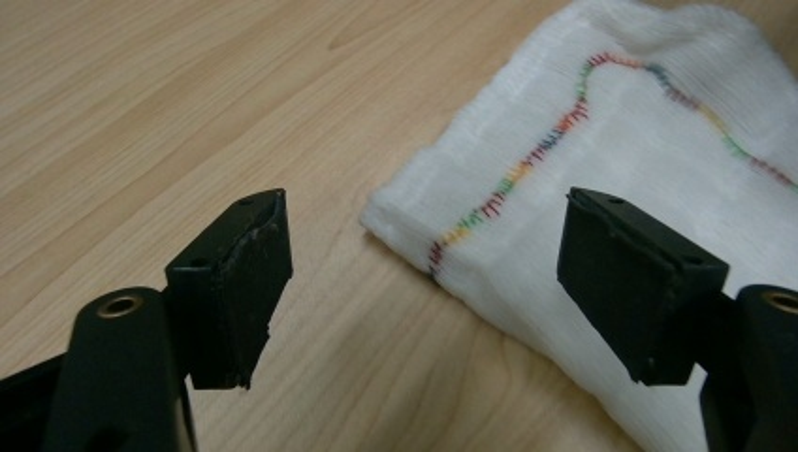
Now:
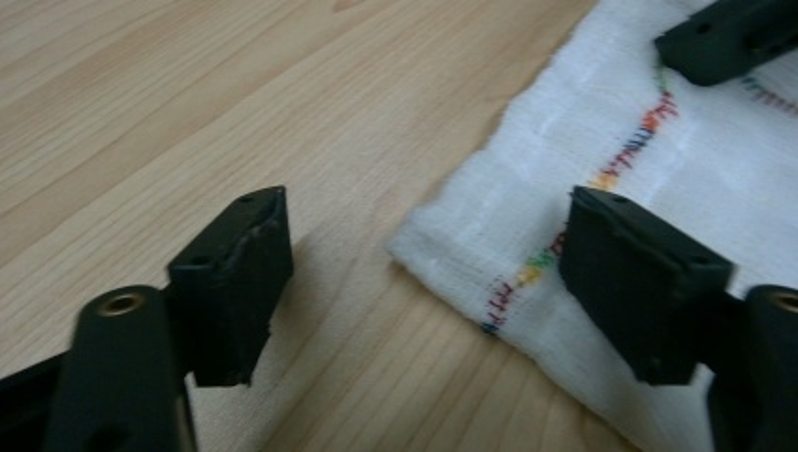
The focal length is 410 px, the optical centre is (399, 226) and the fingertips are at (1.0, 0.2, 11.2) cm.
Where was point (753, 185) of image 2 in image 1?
[636, 170]
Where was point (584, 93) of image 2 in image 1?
[513, 104]
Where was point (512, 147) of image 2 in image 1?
[454, 143]
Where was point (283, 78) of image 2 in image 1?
[290, 102]
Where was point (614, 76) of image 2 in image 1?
[539, 89]
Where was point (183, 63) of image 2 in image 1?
[217, 95]
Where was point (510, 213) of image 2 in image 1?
[444, 187]
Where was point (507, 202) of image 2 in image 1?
[442, 179]
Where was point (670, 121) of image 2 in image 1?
[582, 122]
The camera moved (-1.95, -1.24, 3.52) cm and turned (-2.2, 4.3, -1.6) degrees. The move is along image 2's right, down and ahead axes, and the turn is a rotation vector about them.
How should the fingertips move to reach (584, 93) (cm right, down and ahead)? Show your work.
In image 1: (513, 104)
Lens distortion: small
Corrected for the turn = (513, 104) rotated by (2.2, -4.3, 1.6) degrees = (485, 92)
Shift in x = 485 - 584 = -99 px
Pixels from centre = 485 - 399 = 86 px
Depth = (focal length * move right - pixels from centre * move ahead) / shift = (410 * (-1.95) - 86 * 3.52) / (-99) = (-799.5 - 302.72) / (-99) = -1102.22 / (-99) = 11.1 cm
Right of the camera = (x - centre x) * depth / focal length = (584 - 399) * 11.1 / 410 = 5.0 cm
Down from the camera = (y - centre y) * depth / focal length = (93 - 226) * 11.1 / 410 = -3.6 cm
Offset = (right, down, depth) - fingertips = (5.0, -3.6, 11.1) - (1.0, 0.2, 11.2) = (4.0, -3.8, -0.1) cm
Between the fingers? no
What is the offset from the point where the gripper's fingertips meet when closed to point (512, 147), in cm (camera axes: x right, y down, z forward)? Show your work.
In image 1: (454, 143)
Lens distortion: small
Corrected for the turn = (454, 143) rotated by (2.2, -4.3, 1.6) degrees = (426, 128)
Shift in x = 426 - 512 = -86 px
Pixels from centre = 426 - 399 = 27 px
Depth = (focal length * move right - pixels from centre * move ahead) / shift = (410 * (-1.95) - 27 * 3.52) / (-86) = (-799.5 - 95.04) / (-86) = -894.54 / (-86) = 10.4 cm
Right of the camera = (x - centre x) * depth / focal length = (512 - 399) * 10.4 / 410 = 2.9 cm
Down from the camera = (y - centre y) * depth / focal length = (147 - 226) * 10.4 / 410 = -2.0 cm
Offset = (right, down, depth) - fingertips = (2.9, -2.0, 10.4) - (1.0, 0.2, 11.2) = (1.9, -2.2, -0.8) cm
Between the fingers? no
